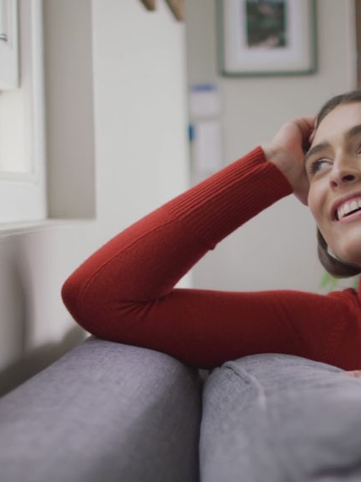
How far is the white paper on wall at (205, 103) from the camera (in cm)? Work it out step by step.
Edge pixels: (205, 83), (205, 118)
Real size ~ 19.3 cm
Size in pixels = 118 - 83 = 35 px
Focal length ~ 700 px
Depth = focal length * real size / size in pixels = 700 * 19.3 / 35 = 386.0 cm
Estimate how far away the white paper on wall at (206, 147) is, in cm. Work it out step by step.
Edge pixels: (207, 120), (208, 174)
Real size ~ 29.0 cm
Size in pixels = sqrt((208 - 207)**2 + (174 - 120)**2) = 54 px
Depth = focal length * real size / size in pixels = 700 * 29.0 / 54 = 375.9 cm
